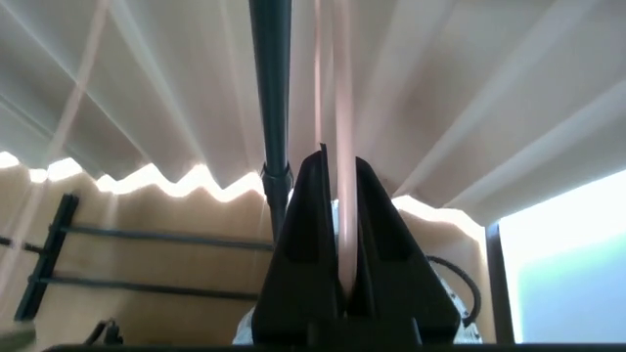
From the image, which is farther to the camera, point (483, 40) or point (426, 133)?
point (426, 133)

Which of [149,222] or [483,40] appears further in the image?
[149,222]

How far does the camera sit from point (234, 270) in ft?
3.15

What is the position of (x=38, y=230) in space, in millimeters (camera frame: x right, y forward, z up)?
(-829, 947, -157)

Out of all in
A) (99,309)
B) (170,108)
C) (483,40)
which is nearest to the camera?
(483,40)

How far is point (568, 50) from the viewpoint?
21.04 inches

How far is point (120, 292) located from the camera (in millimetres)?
919

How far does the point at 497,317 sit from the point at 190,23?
1164mm

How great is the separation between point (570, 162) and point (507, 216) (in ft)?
0.97

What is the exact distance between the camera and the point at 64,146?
33.75 inches

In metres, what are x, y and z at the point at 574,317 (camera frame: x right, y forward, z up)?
(0.672, 0.817, -0.359)

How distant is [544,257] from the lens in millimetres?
889

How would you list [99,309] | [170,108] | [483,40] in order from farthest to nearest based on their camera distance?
[99,309], [170,108], [483,40]

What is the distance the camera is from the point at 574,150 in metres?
0.72

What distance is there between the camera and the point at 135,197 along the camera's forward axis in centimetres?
100.9

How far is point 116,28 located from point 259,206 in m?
0.65

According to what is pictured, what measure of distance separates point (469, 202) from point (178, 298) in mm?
954

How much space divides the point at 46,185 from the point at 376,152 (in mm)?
1028

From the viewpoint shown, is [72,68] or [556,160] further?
[556,160]

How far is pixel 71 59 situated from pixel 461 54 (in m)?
0.69

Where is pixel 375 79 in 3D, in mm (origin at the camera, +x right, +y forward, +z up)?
(123, 637, 197)

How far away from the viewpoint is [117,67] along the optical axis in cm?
58.1

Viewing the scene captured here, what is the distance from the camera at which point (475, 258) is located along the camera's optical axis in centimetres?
108.8
